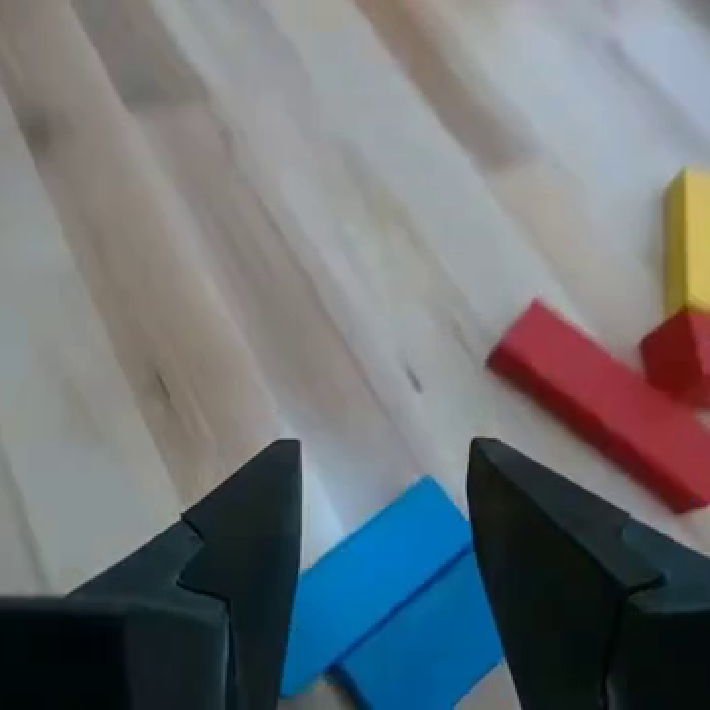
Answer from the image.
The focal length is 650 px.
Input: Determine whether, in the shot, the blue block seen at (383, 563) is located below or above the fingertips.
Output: Below.
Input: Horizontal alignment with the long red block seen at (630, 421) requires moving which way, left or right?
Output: right
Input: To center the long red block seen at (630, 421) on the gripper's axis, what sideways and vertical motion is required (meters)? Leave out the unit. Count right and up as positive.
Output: +0.099, -0.046
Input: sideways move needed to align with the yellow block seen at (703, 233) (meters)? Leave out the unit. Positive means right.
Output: +0.152
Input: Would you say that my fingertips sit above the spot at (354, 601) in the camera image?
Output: Yes.
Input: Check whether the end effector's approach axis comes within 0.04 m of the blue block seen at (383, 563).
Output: No.
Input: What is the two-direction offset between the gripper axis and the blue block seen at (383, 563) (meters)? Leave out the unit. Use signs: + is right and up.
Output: +0.008, -0.069
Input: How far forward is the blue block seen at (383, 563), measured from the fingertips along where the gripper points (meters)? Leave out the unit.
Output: 0.063
